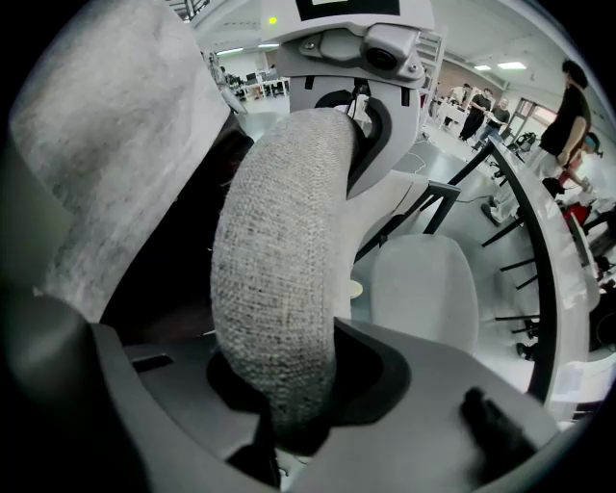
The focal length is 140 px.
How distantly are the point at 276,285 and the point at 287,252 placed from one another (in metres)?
0.019

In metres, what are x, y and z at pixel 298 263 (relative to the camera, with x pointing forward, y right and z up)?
(0.083, -0.007, -0.009)

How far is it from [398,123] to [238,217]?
0.136 m

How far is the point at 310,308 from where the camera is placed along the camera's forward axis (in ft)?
0.268

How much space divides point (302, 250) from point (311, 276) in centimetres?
1.6

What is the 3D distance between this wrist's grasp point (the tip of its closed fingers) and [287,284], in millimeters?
42

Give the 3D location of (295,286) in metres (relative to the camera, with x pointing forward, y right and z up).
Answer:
(0.081, -0.009, -0.022)

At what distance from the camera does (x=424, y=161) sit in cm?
143.4

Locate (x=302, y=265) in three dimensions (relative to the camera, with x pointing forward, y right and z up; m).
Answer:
(0.084, -0.005, -0.011)

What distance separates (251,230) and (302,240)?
31mm

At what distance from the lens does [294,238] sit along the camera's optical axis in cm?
8.4

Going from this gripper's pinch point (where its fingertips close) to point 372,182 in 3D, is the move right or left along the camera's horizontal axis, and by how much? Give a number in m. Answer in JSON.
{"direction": "right", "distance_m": 0.066}

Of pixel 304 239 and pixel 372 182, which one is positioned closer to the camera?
pixel 304 239

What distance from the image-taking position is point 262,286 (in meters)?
0.076

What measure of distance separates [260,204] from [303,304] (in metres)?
0.064

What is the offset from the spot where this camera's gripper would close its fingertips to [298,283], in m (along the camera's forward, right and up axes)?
(-0.025, 0.000, 0.032)

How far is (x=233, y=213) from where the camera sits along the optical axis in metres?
0.082

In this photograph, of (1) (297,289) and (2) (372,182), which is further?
(2) (372,182)

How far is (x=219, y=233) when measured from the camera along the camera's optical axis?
83 mm

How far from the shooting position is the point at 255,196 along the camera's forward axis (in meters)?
0.082

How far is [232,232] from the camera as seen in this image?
0.266 ft

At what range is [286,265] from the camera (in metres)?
0.081

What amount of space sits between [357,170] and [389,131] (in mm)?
44
